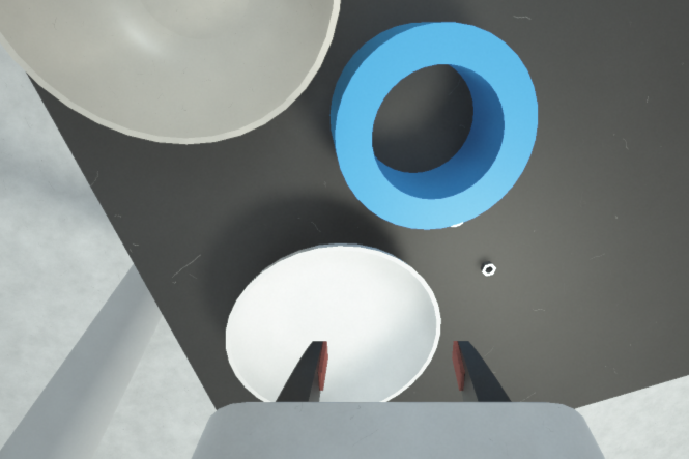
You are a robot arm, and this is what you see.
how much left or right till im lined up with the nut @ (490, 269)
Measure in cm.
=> 8.5 right
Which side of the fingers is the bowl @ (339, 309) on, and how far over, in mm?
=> 35 left
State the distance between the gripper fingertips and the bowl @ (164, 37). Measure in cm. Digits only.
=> 20.4
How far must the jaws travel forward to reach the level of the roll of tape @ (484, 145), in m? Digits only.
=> 0.126
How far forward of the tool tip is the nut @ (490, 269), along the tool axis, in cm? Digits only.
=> 15.8
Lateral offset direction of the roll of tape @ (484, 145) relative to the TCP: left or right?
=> right
